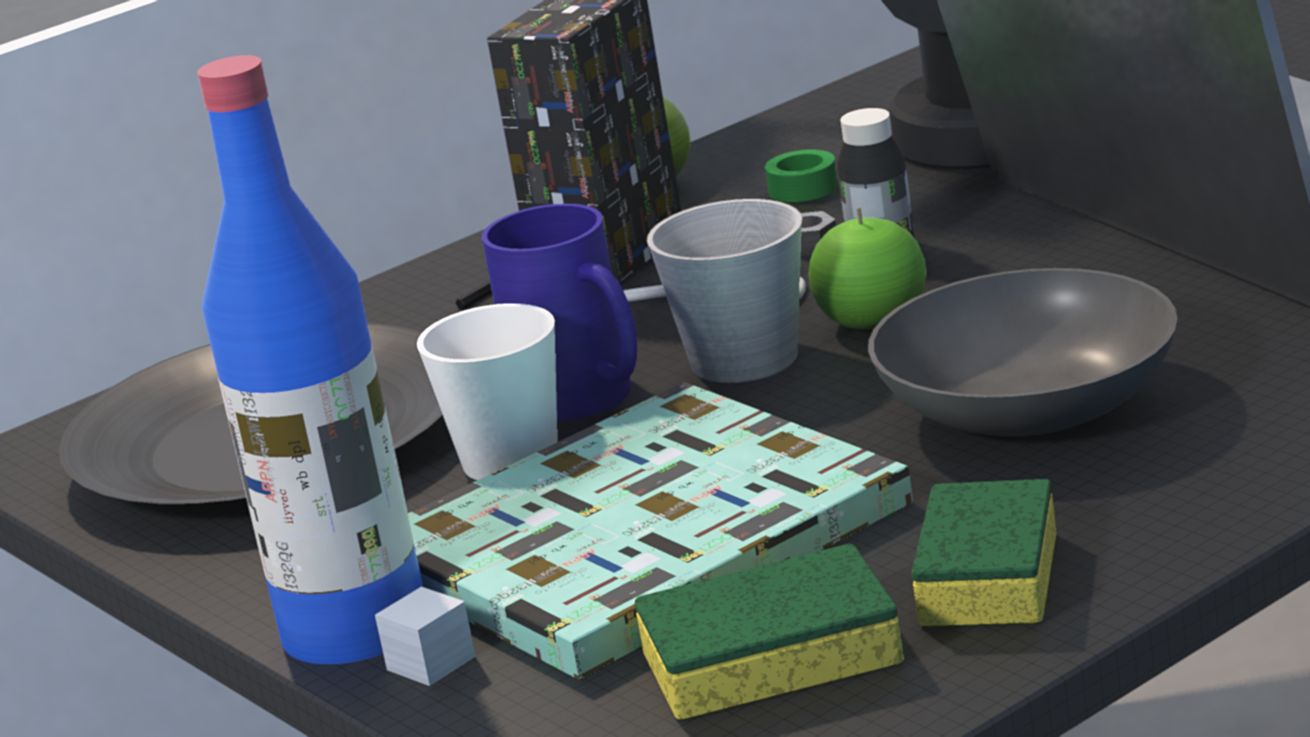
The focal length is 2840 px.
Q1. Let me check the distance from the sponge @ (984, 554) to the bottle @ (300, 392).
A1. The vector from the sponge @ (984, 554) to the bottle @ (300, 392) has a length of 0.33 m.

Q2. How far from the mug @ (575, 295) is pixel (147, 386)?
A2. Measured point to point, pixel (147, 386) and the mug @ (575, 295) are 0.30 m apart.

Q3. Camera distance of the bottle @ (300, 392)?
A3. Along the camera's viewing axis, the bottle @ (300, 392) is 1.35 m out.

Q4. I'd like to know the distance between pixel (1026, 273) and pixel (618, 631).
A4. The direct distance between pixel (1026, 273) and pixel (618, 631) works out to 0.38 m.

Q5. I need to know: is the mug @ (575, 295) nearer the camera than pixel (714, 699) is? True or false?
A5. false

Q6. What's the straight distance from pixel (1046, 149) over to pixel (1000, 18)?
A6. A string stretched from pixel (1046, 149) to pixel (1000, 18) would measure 0.09 m.

Q7. Camera-to-sponge @ (984, 554) range?
A7. The z-distance from the camera to the sponge @ (984, 554) is 1.35 m.

Q8. How far away does pixel (618, 631) sit from the point where this was shot?
A8. Pixel (618, 631) lies at roughly 1.37 m from the camera.

